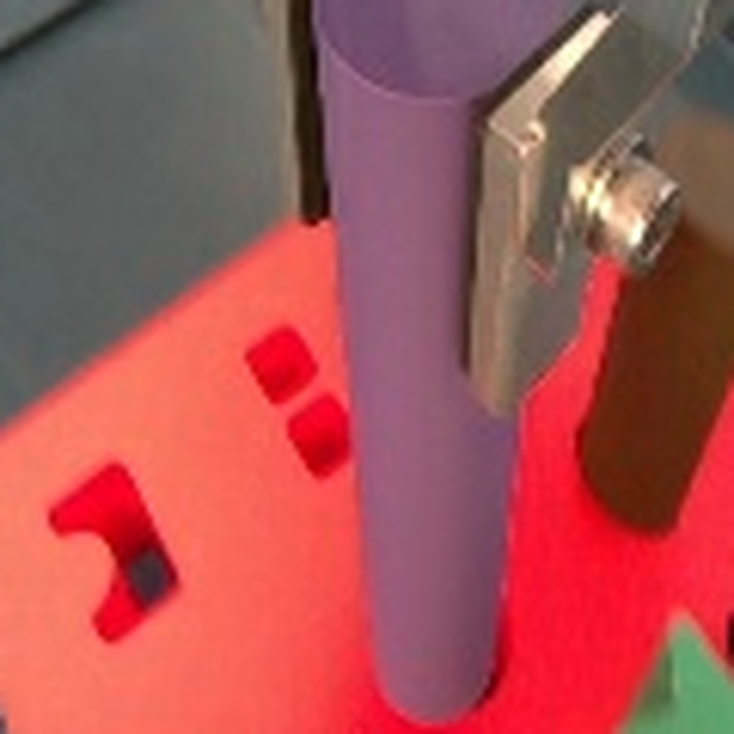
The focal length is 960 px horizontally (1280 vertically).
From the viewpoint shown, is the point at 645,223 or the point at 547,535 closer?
the point at 645,223

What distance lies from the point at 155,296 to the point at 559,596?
19.1 centimetres

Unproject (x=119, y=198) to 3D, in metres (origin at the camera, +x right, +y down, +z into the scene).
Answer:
(-0.104, -0.053, 0.405)

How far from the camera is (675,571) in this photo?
27.5 centimetres

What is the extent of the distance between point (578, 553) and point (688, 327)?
0.079 metres

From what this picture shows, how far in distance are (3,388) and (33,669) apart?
12.4cm

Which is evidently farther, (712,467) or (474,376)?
(712,467)

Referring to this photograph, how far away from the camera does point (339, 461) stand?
12.80 inches

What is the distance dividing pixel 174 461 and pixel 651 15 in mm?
217

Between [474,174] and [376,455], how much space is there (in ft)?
0.189

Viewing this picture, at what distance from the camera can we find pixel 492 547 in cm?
19.0

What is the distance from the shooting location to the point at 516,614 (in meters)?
0.271

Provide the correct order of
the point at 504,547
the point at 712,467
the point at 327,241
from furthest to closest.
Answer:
1. the point at 327,241
2. the point at 712,467
3. the point at 504,547

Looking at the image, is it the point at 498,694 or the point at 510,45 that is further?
the point at 498,694

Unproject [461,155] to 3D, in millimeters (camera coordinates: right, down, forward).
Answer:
(12, -19, 118)

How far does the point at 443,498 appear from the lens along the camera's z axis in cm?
17.0

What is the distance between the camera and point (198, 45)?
441mm

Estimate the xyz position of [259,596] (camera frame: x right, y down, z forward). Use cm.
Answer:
(-3.1, 5.0, 27.6)

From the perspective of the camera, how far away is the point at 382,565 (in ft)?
0.637

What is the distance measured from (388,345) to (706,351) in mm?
105

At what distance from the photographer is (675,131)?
0.211 m

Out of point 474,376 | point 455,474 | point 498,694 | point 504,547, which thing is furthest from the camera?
point 498,694

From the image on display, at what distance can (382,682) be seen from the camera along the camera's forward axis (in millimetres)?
240
